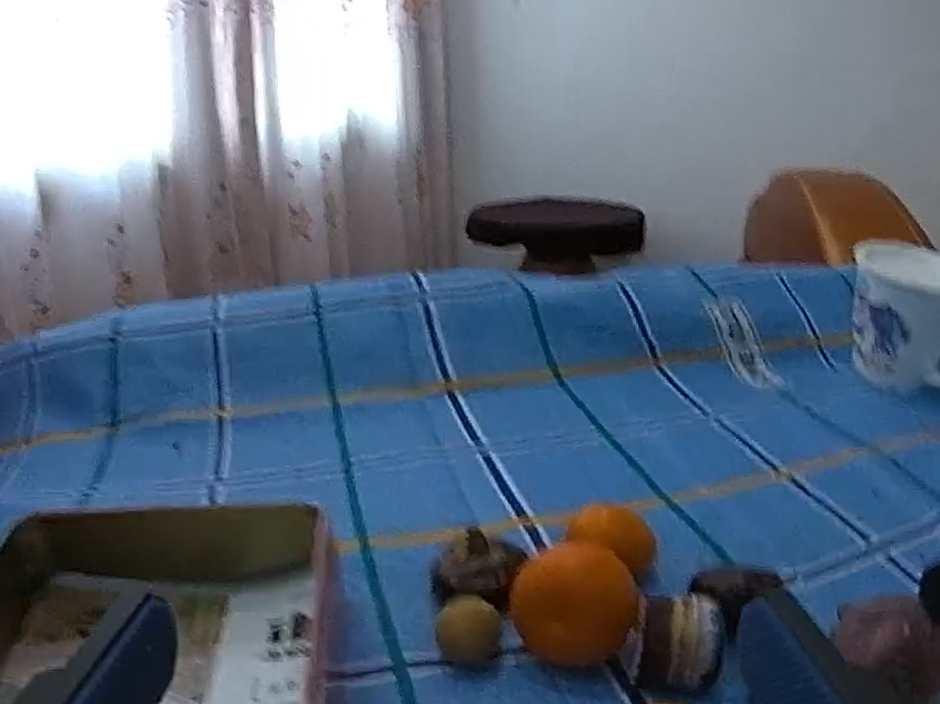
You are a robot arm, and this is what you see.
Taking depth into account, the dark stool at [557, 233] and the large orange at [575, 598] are 1984 millimetres apart.
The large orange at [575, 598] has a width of 45 millimetres.
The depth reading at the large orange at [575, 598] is 227 millimetres.
